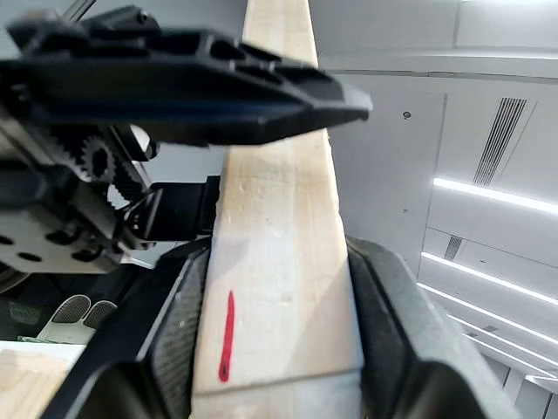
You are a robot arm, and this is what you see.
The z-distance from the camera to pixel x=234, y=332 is 68 millimeters.
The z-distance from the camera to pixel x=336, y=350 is 66 millimeters.
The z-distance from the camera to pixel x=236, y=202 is 91 millimeters.
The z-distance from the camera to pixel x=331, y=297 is 73 millimeters.
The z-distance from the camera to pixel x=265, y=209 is 90 millimeters.
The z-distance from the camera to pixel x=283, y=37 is 145 millimeters.
